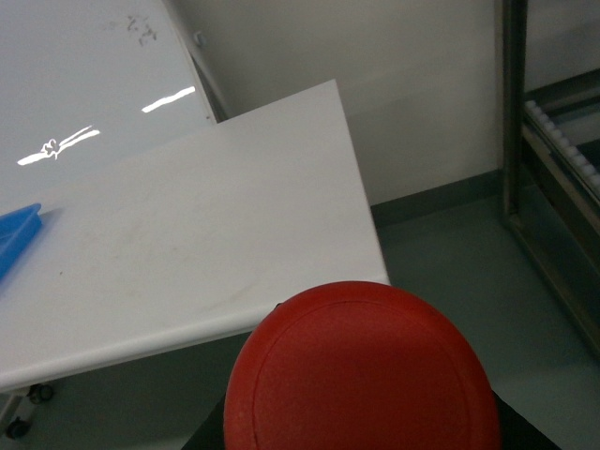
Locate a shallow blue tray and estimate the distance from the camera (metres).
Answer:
[14, 239], 0.625 metres

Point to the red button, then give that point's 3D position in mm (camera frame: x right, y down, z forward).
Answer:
(361, 370), at (9, 24, 65)

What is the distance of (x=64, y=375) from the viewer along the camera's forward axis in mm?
418

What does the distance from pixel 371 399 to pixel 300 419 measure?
0.012 m

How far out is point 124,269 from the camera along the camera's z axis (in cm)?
49.8

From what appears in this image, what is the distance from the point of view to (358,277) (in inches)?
13.30

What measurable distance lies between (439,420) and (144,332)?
39.2 cm

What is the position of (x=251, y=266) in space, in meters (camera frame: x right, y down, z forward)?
(-0.060, 0.036, 0.408)

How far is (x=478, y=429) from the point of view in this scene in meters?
0.061

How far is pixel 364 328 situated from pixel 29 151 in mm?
1006

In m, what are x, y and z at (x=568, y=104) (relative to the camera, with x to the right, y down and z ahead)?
(0.731, -0.362, 1.047)

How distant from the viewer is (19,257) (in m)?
0.637

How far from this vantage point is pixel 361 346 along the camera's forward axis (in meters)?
0.067

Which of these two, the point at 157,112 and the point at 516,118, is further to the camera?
the point at 516,118

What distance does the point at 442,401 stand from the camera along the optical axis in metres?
0.063

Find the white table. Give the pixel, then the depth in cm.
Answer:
(188,235), 50.0 cm

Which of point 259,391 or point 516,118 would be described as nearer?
point 259,391

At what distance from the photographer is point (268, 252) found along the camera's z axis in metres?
0.416

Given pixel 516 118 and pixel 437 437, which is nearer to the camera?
pixel 437 437

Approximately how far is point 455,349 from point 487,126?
1.227 m
